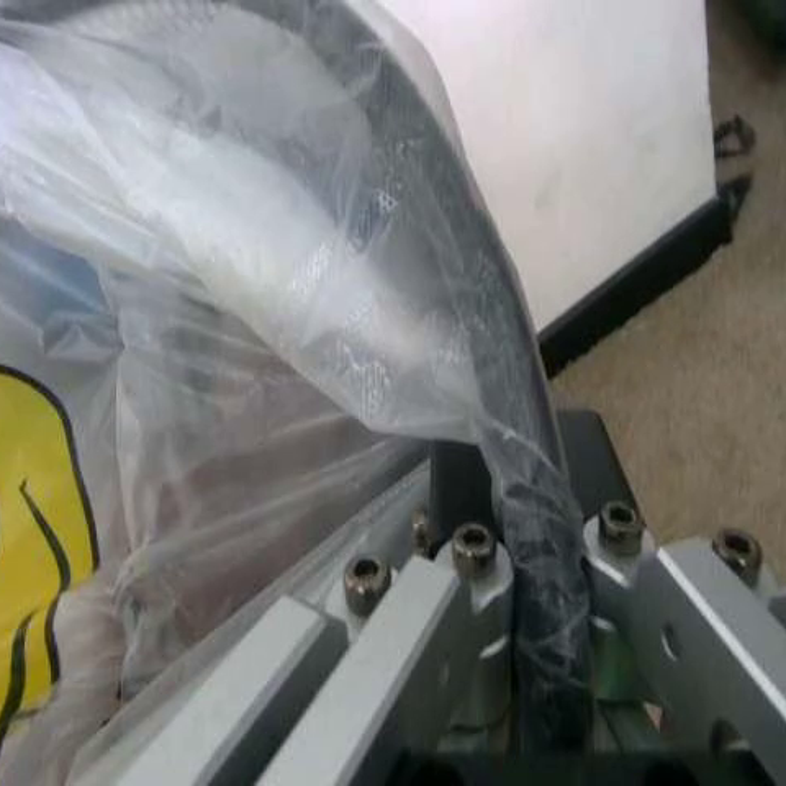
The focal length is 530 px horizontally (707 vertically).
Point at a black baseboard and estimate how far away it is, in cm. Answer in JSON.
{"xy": [682, 252], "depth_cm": 55.9}
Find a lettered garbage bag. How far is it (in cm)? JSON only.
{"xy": [102, 246], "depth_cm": 11.7}
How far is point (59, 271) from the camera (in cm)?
12.8
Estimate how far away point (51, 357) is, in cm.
13.2
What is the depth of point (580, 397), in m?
0.56
